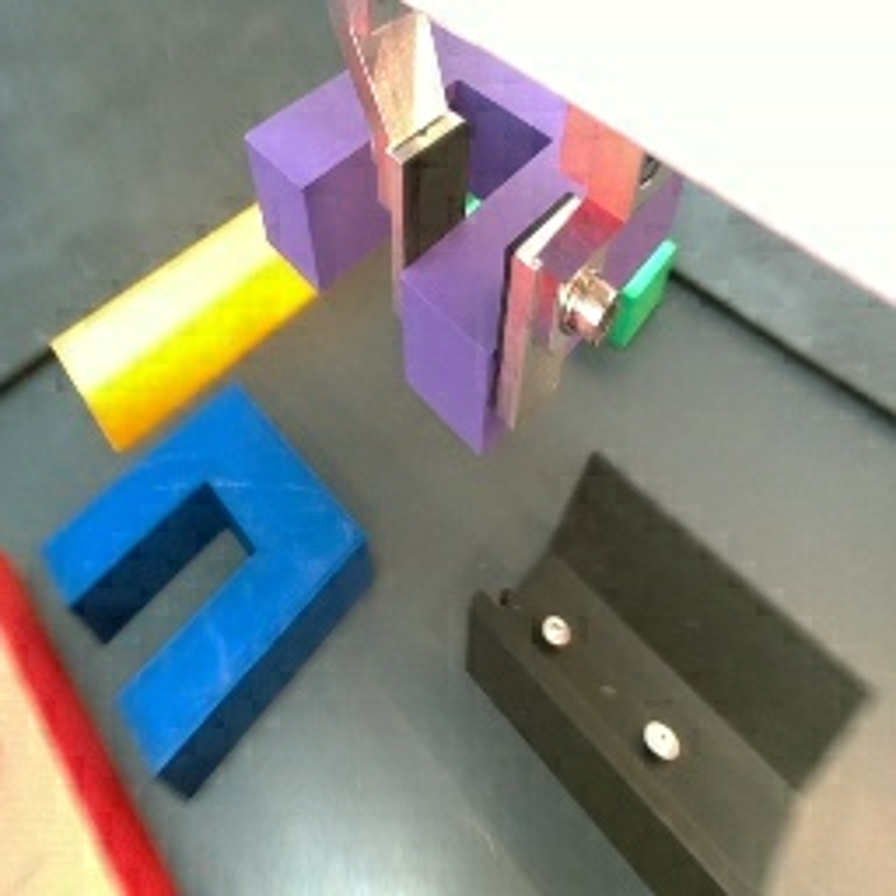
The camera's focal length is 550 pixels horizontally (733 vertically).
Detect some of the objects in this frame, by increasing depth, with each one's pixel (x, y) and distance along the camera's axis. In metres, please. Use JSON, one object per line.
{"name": "blue U-shaped block", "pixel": [190, 705], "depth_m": 0.200}
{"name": "black metal bracket", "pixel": [666, 694], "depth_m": 0.223}
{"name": "green block", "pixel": [645, 288], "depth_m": 0.303}

